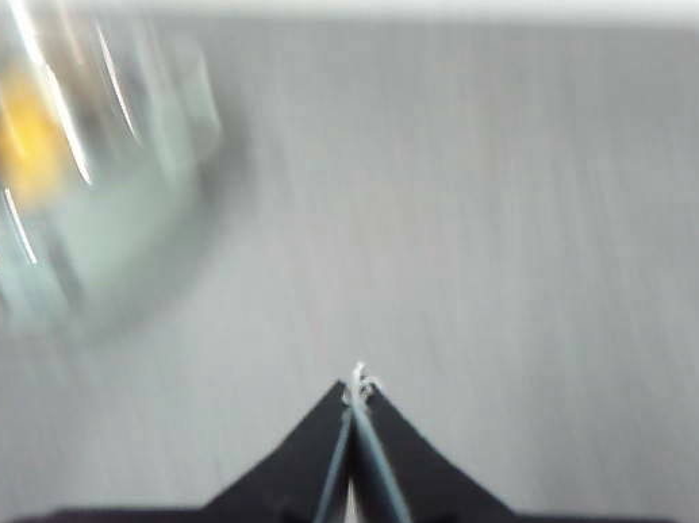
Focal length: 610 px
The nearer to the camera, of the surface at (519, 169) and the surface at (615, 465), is the surface at (615, 465).
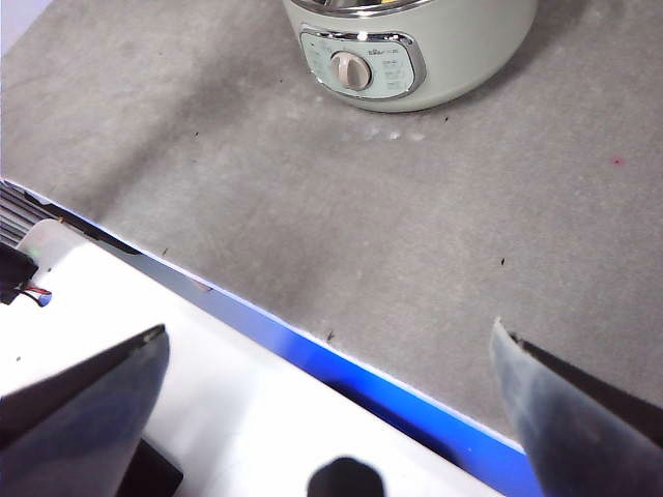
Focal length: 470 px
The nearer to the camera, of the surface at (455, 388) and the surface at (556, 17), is the surface at (455, 388).
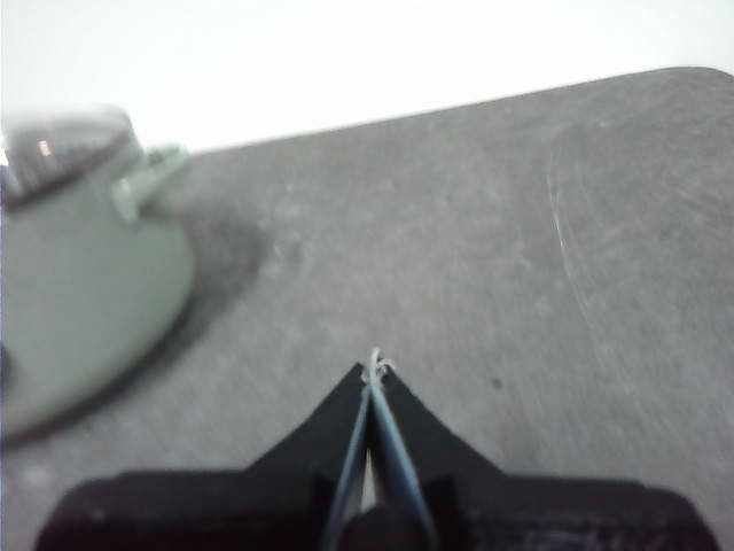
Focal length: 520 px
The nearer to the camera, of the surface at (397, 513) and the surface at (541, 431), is the surface at (397, 513).
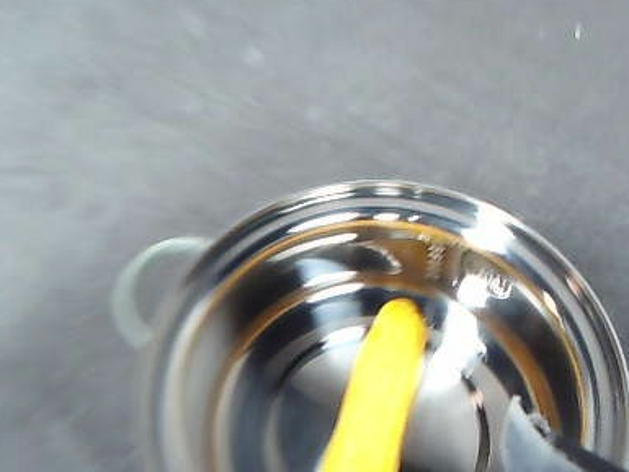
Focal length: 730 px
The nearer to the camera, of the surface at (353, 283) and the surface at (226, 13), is the surface at (353, 283).
